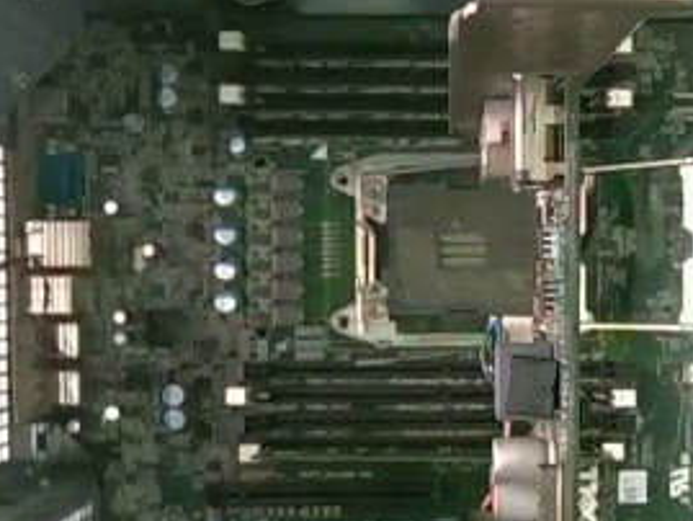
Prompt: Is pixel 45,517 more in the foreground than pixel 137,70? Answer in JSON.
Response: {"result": true}

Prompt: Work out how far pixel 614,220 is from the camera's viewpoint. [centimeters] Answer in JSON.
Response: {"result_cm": 39.5}

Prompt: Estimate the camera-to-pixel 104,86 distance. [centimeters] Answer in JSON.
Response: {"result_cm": 41.4}

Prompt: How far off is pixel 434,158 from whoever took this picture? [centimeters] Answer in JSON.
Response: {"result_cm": 40.1}

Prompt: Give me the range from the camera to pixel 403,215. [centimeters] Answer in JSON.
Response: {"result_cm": 40.1}

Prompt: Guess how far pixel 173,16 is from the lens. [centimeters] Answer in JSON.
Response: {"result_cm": 40.8}

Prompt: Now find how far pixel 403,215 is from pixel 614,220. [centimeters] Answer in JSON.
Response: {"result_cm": 8.4}

